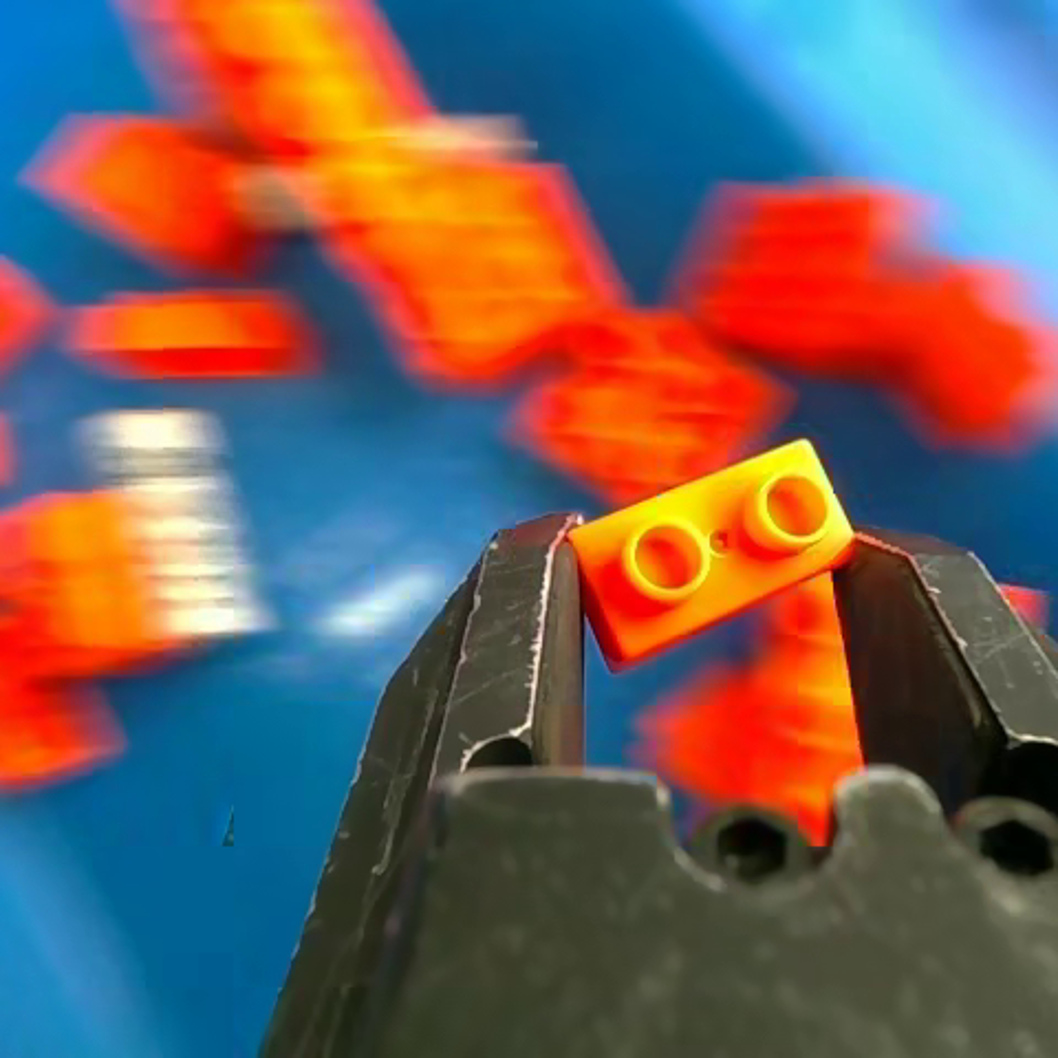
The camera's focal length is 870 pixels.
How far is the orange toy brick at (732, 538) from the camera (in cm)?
9.8
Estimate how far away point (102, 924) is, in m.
0.152
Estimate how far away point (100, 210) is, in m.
0.168
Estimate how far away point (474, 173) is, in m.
0.173
